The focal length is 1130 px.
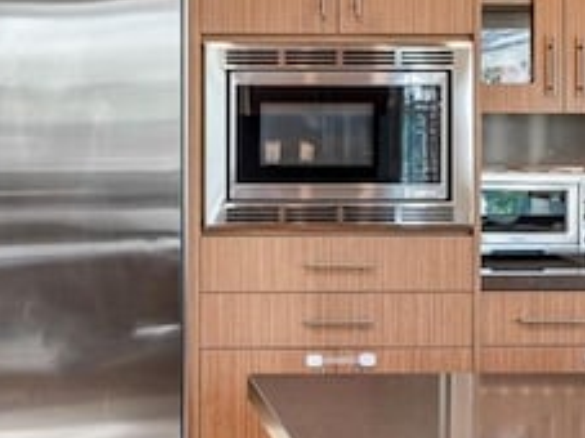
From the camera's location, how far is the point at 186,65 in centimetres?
309

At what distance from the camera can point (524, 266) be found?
11.7 ft

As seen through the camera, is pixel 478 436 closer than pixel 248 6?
Yes

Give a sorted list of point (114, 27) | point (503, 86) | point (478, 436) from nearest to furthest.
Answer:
point (478, 436) → point (114, 27) → point (503, 86)

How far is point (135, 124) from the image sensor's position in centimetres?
305

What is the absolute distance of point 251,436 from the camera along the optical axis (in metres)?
3.20

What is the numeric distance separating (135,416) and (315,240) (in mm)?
698

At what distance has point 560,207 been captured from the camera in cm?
371

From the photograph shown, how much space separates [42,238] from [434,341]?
3.72ft

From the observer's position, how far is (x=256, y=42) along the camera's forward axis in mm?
3175

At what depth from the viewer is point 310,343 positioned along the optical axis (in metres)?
3.22

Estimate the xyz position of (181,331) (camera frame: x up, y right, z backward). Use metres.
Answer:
(-0.31, -0.31, -3.11)

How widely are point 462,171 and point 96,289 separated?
108cm

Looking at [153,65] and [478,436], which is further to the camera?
[153,65]

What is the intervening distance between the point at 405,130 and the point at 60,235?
1.02 meters

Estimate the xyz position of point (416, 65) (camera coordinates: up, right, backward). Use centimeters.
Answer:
(43, 34, -326)

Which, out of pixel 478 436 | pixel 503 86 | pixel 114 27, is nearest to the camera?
pixel 478 436

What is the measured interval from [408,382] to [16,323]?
57.7 inches

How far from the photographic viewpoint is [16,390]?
9.94 feet

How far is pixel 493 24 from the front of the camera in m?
3.70

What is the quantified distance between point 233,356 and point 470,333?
0.67 metres

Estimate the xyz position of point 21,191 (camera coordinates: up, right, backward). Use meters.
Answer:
(0.07, -0.73, -2.99)
